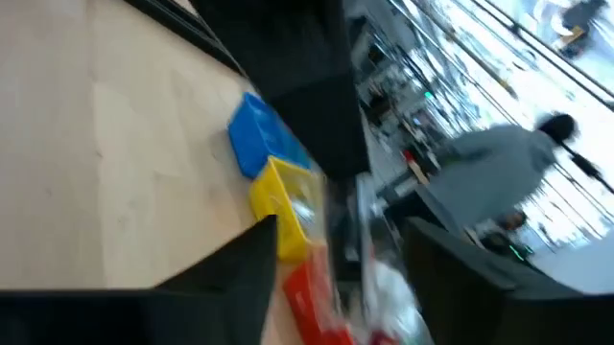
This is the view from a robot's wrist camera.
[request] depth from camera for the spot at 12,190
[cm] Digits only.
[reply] 18
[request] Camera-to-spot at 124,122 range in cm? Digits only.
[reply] 29
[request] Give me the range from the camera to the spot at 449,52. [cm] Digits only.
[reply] 431
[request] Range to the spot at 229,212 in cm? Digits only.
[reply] 33
